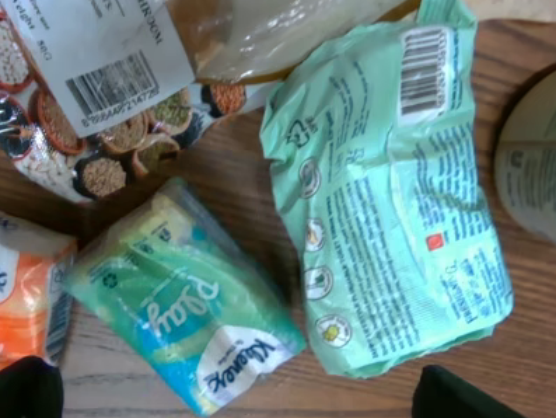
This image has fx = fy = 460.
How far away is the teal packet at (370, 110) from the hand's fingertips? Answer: 9.1 cm.
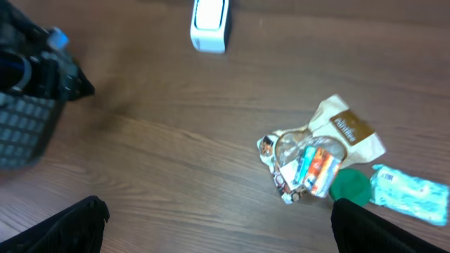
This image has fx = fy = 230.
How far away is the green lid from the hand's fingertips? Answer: 36.5 cm.
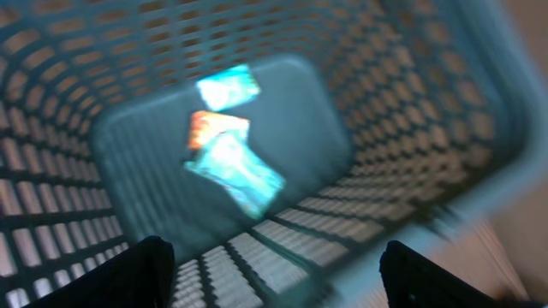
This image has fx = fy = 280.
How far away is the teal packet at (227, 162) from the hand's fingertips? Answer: 28.7 cm.
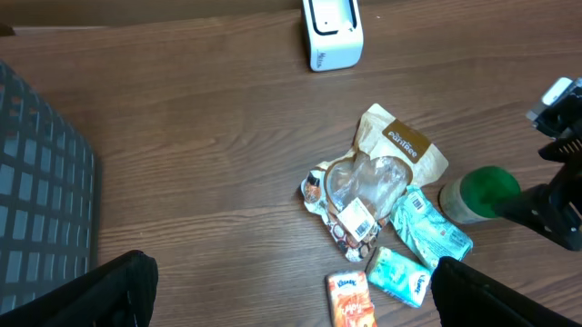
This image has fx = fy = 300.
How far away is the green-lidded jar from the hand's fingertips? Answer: 36.7 cm.
